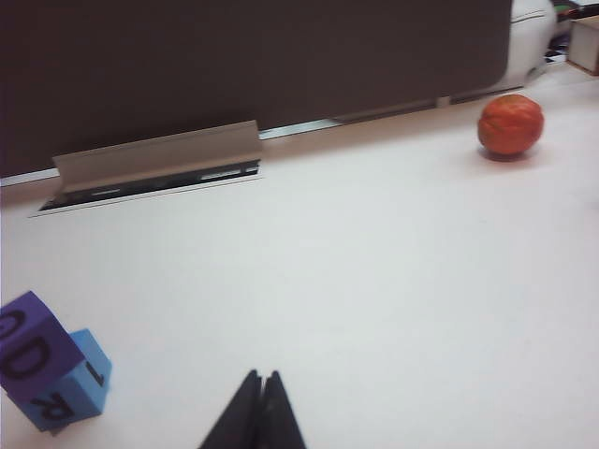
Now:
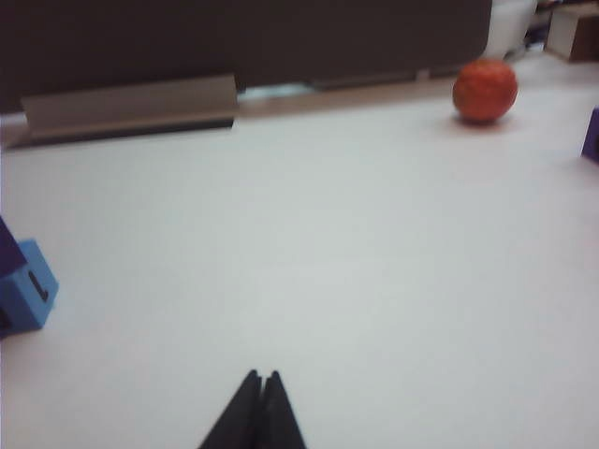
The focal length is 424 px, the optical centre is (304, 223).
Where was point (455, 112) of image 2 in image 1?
[480, 146]
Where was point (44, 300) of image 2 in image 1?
[101, 385]
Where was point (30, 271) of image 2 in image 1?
[87, 362]
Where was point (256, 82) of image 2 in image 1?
[279, 124]
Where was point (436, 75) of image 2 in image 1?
[457, 100]
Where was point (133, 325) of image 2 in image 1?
[186, 410]
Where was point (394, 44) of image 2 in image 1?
[413, 75]
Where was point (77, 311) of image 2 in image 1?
[132, 394]
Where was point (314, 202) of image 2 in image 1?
[347, 259]
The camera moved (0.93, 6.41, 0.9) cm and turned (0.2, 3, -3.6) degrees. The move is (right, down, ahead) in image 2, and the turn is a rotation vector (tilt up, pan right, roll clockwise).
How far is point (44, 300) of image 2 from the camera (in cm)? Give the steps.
In image 1: (101, 385)
Lens distortion: small
Without the rotation = (101, 385) rotated by (-0.2, -3, 3.6) degrees = (62, 377)
Parallax in y = 377 − 300 = 77 px
Pixels from centre = 377 − 223 = 154 px
Depth = (focal length × move down − pixels from centre × move ahead) ÷ parallax = (424 × 6.41 − 154 × 0.9) ÷ 77 = (2717.84 − 138.6) ÷ 77 = 2579.24 ÷ 77 = 33.5 cm
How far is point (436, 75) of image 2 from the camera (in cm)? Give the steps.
In image 1: (457, 100)
Lens distortion: small
Without the rotation = (457, 100) rotated by (-0.2, -3, 3.6) degrees = (439, 113)
Parallax in y = 113 − 75 = 38 px
Pixels from centre = 113 − 223 = -110 px
Depth = (focal length × move down − pixels from centre × move ahead) ÷ parallax = (424 × 6.41 − (-110) × 0.9) ÷ 38 = (2717.84 − (-99)) ÷ 38 = 2816.84 ÷ 38 = 74.1 cm
